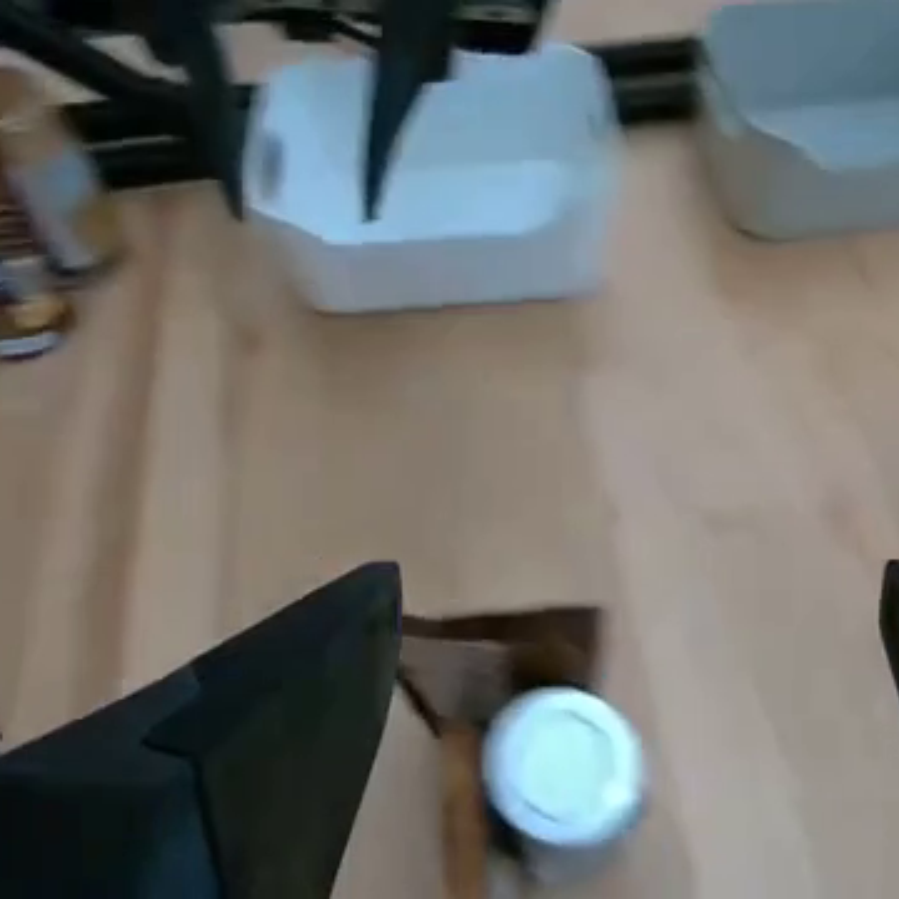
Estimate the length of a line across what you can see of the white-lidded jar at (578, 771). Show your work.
Physical size ≈ 4.6 cm
Edge pixels: (500, 814), (639, 739)
Size in pixels = √((639 - 500)² + (814 - 739)²) = 158 px
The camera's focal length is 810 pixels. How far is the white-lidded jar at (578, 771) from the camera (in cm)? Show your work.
Depth = focal length · physical size / size in pixels = 810 · 4.6 / 158 = 23.6 cm
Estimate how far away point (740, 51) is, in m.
0.53
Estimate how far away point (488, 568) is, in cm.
39.0
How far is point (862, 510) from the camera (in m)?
0.41
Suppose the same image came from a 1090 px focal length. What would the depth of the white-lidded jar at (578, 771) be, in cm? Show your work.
Depth = focal length · physical size / size in pixels = 1090 · 4.6 / 158 = 31.7 cm
